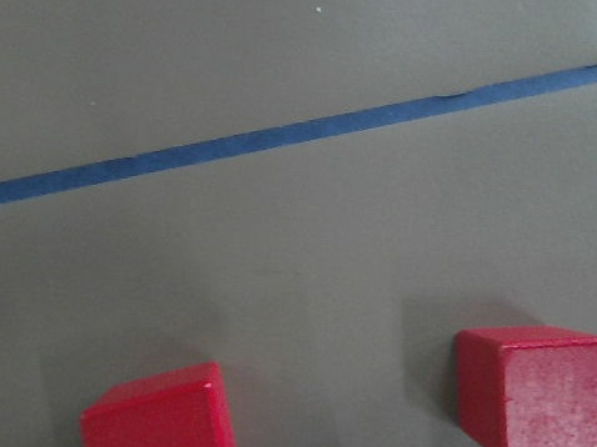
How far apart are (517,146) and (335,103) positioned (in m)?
0.10

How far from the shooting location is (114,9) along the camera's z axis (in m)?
0.29

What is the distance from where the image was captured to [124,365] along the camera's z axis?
27.5cm

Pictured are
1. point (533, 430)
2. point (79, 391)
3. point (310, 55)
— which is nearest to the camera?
point (533, 430)

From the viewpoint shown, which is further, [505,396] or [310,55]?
[310,55]

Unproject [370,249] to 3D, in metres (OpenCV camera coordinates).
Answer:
(0.036, 0.013, 0.290)

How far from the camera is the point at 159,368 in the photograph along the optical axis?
0.907ft

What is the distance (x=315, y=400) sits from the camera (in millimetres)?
282

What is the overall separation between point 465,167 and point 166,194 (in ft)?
0.49

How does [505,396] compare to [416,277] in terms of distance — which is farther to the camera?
[416,277]

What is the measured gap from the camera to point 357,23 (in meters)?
0.30

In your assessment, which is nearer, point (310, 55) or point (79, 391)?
point (79, 391)

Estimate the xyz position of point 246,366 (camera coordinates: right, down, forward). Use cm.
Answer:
(-2.5, 6.9, 28.0)

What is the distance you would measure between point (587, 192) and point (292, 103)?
0.532ft

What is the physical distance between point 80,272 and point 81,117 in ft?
0.24

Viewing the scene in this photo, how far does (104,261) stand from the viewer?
10.94 inches

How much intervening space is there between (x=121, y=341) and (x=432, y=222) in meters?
0.16

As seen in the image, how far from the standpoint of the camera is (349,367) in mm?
284

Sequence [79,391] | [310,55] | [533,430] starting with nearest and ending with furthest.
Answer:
[533,430]
[79,391]
[310,55]

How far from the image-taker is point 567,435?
0.788 feet

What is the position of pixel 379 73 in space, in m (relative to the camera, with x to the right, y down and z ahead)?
(0.041, -0.077, 0.296)

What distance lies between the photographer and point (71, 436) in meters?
0.27

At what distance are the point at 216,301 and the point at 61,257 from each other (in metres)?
0.07
